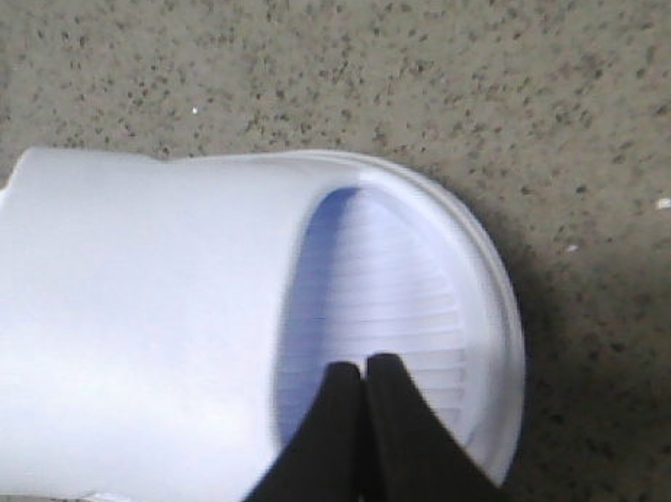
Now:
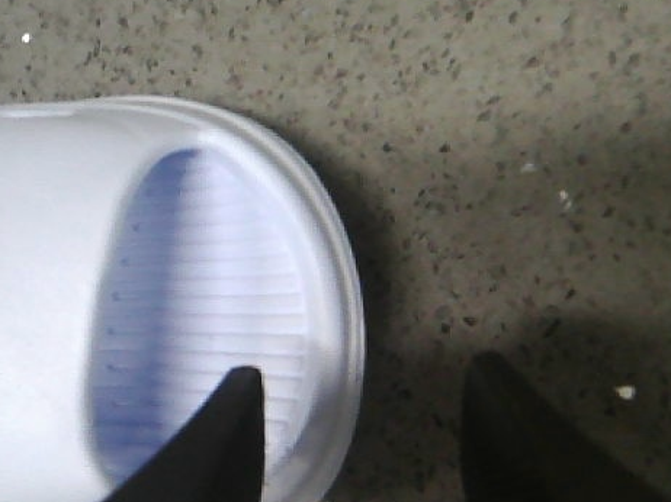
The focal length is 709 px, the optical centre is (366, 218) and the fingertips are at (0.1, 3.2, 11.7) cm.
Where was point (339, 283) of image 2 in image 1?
[497, 298]
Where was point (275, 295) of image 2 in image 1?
[434, 315]
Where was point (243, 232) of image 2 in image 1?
[399, 261]
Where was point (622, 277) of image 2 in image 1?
out of view
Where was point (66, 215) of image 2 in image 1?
[254, 236]
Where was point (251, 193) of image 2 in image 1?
[407, 225]
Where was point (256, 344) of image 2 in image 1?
[418, 360]
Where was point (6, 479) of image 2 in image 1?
[198, 467]
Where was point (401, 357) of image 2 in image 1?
[550, 383]
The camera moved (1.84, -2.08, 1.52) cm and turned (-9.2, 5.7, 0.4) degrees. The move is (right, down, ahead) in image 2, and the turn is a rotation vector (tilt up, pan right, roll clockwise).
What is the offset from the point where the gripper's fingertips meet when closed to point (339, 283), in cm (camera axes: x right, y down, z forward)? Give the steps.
Same point in image 1: (497, 298)
Lens distortion: small
With the camera's turn undone = (497, 298) rotated by (9.2, -5.7, -0.4) degrees = (425, 183)
Disparity in y = 183 - 283 = -100 px
Pixels from centre = 183 - 218 = -35 px
Depth = (focal length * move down - pixels from centre * move ahead) / disparity = (709 * (-2.08) - (-35) * 1.52) / (-100) = (-1474.72 - (-53.2)) / (-100) = -1421.52 / (-100) = 14.2 cm
Right of the camera = (x - centre x) * depth / focal length = (339 - 366) * 14.2 / 709 = -0.5 cm
Down from the camera = (y - centre y) * depth / focal length = (283 - 218) * 14.2 / 709 = 1.3 cm
From the fingertips = (right, down, depth) - fingertips = (-0.5, 1.3, 14.2) - (0.1, 3.2, 11.7) = (-0.6, -1.9, 2.5) cm
Between the fingers? no
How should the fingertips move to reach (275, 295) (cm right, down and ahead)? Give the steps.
Same point in image 1: (434, 315)
Lens distortion: small
With the camera's turn undone = (434, 315) rotated by (9.2, -5.7, -0.4) degrees = (363, 200)
Disparity in y = 200 - 295 = -95 px
Pixels from centre = 200 - 218 = -18 px
Depth = (focal length * move down - pixels from centre * move ahead) / disparity = (709 * (-2.08) - (-18) * 1.52) / (-95) = (-1474.72 - (-27.36)) / (-95) = -1447.36 / (-95) = 15.2 cm
Right of the camera = (x - centre x) * depth / focal length = (275 - 366) * 15.2 / 709 = -2.0 cm
Down from the camera = (y - centre y) * depth / focal length = (295 - 218) * 15.2 / 709 = 1.7 cm
From the fingertips = (right, down, depth) - fingertips = (-2.0, 1.7, 15.2) - (0.1, 3.2, 11.7) = (-2.1, -1.5, 3.5) cm
Between the fingers? no
